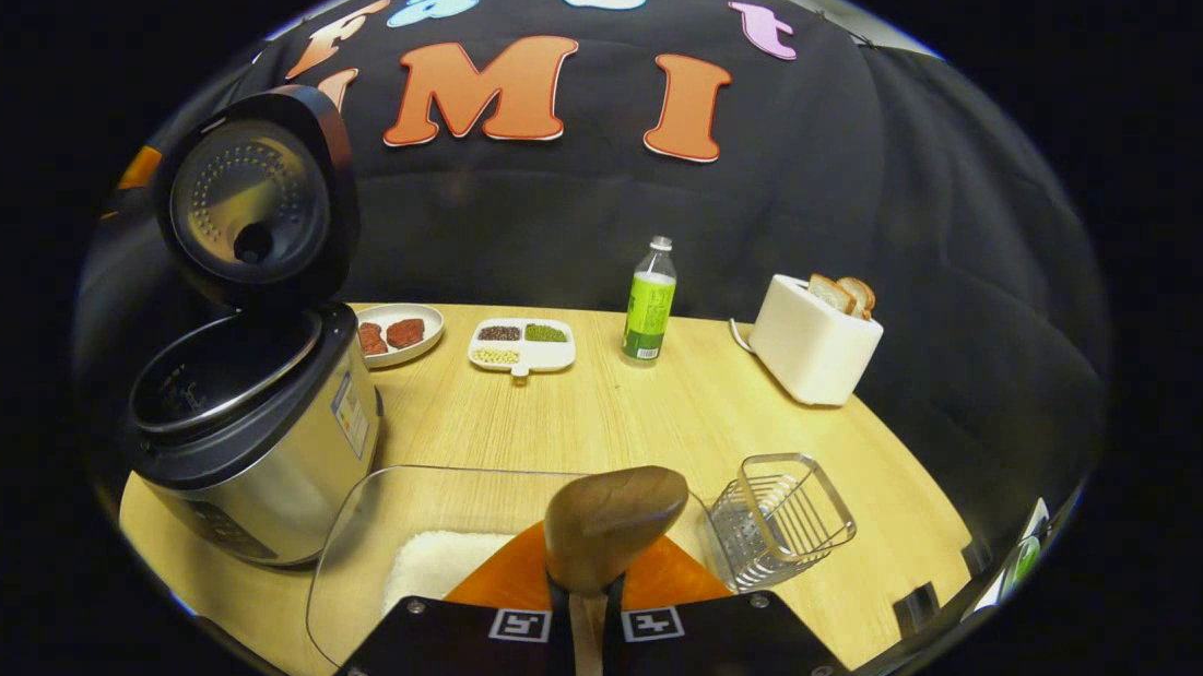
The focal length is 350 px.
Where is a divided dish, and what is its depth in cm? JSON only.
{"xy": [520, 346], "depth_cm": 51.5}
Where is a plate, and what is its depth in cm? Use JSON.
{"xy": [429, 336], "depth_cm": 49.5}
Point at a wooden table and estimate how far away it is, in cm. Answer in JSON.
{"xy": [646, 420], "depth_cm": 39.2}
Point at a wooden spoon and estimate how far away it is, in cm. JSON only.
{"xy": [615, 521], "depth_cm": 7.9}
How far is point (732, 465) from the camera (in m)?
0.326
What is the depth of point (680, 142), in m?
0.523
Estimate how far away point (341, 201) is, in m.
0.185
